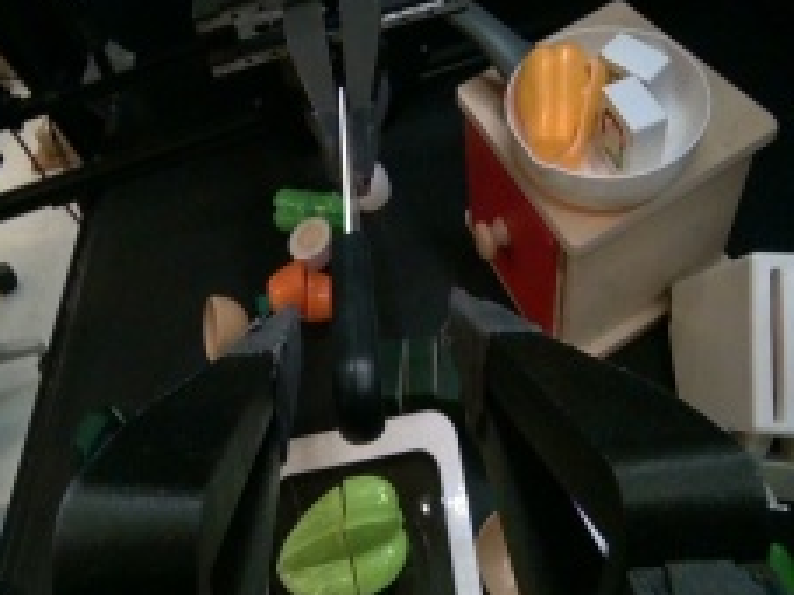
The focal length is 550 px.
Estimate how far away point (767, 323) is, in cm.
24.5
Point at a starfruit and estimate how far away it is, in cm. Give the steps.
Location: (557, 99)
Endpoints: (514, 91), (595, 111)
Size in pixels = sqrt((595 - 514)^2 + (111 - 91)^2) = 83 px
Actual size: about 4.6 cm
Distance from the camera = focal length * actual size / size in pixels = 550 * 4.6 / 83 = 30.5 cm
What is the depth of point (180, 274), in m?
0.53
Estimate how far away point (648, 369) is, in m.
0.37
